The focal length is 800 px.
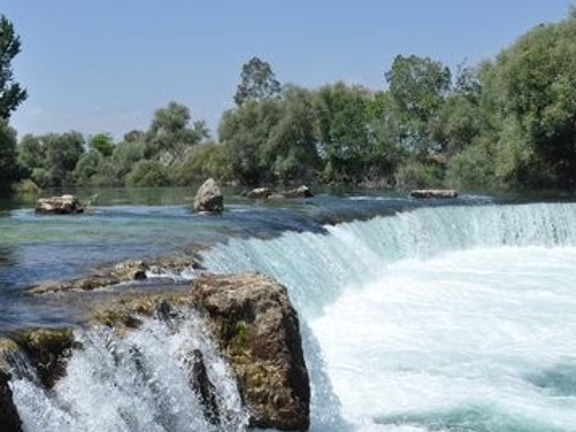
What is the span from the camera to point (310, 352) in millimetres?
10245

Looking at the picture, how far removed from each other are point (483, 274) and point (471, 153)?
95.6 ft

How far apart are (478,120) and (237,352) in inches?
1849

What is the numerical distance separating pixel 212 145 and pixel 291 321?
6287 cm

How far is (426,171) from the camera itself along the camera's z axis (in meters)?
55.5

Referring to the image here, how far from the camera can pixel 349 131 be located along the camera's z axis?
60.4 metres

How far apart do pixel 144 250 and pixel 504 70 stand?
30518mm

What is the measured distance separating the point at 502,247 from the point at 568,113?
594 inches

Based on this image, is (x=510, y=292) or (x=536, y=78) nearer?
(x=510, y=292)

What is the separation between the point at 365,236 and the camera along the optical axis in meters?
21.7

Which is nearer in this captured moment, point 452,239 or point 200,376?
point 200,376

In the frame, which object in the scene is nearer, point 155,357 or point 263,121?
point 155,357

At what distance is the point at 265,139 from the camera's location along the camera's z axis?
61.1 m

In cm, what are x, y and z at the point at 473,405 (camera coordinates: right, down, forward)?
(238, 243, 1010)

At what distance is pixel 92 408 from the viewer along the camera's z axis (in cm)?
671

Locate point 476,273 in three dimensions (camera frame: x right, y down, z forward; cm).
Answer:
(492, 149, 2060)

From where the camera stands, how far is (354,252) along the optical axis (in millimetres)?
19566

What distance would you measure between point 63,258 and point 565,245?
1766 centimetres

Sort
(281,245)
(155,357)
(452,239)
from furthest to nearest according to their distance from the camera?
(452,239), (281,245), (155,357)

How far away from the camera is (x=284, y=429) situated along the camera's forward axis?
27.7ft

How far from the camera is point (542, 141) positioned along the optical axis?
131 ft

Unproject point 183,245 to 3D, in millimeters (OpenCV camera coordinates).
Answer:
(-2028, 582, 15641)

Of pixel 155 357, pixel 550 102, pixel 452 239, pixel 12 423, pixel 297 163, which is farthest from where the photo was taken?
pixel 297 163
